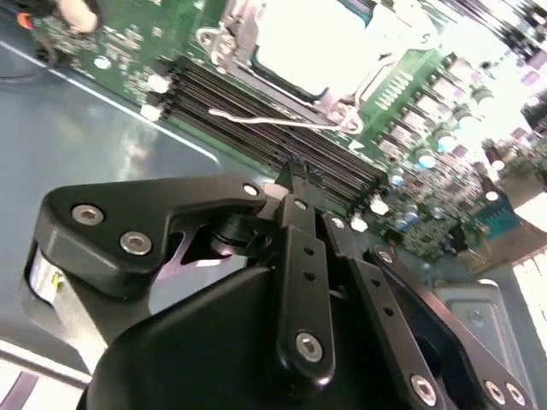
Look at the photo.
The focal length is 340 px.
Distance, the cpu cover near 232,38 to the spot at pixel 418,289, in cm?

14.3

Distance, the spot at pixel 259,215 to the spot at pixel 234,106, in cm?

10.9

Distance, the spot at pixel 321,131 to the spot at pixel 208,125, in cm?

7.1

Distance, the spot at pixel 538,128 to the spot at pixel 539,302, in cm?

8.8

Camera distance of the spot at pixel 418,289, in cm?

10.7

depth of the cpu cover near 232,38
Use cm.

17.0

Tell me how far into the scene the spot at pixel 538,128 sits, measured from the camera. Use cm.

16.3

